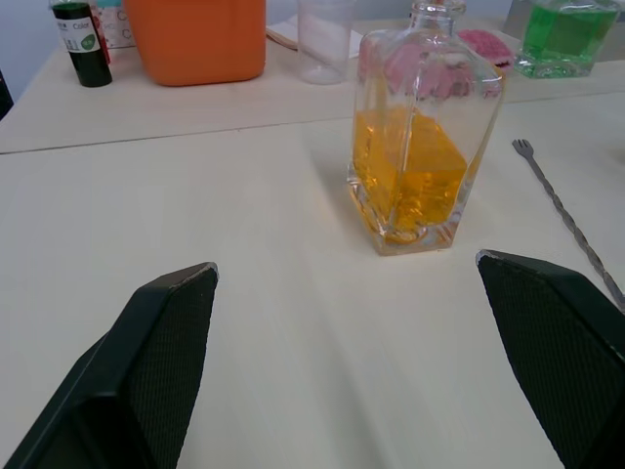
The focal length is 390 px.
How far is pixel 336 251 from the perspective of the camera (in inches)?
10.34

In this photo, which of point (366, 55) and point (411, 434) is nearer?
point (411, 434)

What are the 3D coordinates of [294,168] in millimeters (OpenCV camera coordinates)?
(-14, -56, 337)

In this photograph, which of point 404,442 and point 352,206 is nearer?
point 404,442

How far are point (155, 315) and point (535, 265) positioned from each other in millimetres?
78

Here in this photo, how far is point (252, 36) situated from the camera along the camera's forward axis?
446 millimetres

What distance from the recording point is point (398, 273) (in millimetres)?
251

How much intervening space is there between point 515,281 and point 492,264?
0.44 inches

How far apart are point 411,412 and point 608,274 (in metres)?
0.17

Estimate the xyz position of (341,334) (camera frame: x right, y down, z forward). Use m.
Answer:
(0.017, 0.056, 0.211)

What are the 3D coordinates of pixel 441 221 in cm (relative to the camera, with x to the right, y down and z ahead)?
(8.7, -0.8, 25.5)

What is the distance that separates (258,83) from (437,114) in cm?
32.8

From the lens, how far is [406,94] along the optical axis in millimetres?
212

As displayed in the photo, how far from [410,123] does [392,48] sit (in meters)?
0.05

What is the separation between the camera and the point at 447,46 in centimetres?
21.3

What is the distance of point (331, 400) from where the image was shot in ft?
0.60

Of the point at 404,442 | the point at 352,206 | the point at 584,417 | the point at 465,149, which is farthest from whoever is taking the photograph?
the point at 352,206

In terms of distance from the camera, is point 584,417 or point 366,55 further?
point 366,55

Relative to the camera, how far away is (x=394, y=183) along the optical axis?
234 millimetres

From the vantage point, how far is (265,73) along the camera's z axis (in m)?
0.51

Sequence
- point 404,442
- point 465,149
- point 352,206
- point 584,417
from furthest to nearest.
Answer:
point 352,206 → point 465,149 → point 404,442 → point 584,417

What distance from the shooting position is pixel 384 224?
25.3 centimetres

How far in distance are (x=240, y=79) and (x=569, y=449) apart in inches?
19.25
